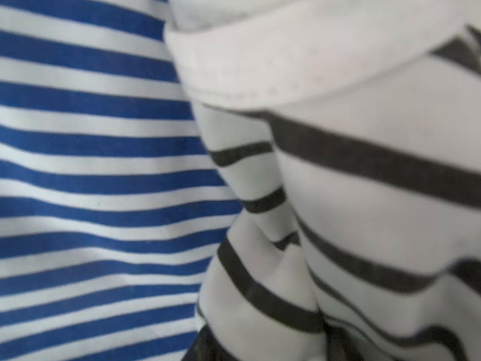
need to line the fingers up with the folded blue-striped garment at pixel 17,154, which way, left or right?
Left, that's it.

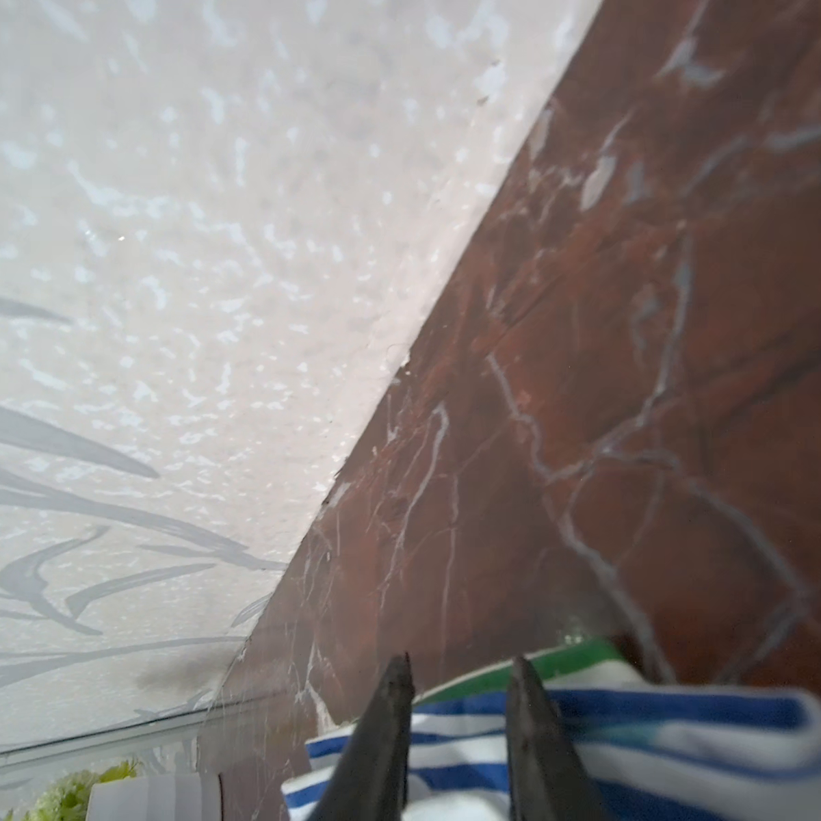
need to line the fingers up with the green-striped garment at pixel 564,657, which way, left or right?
Right, that's it.

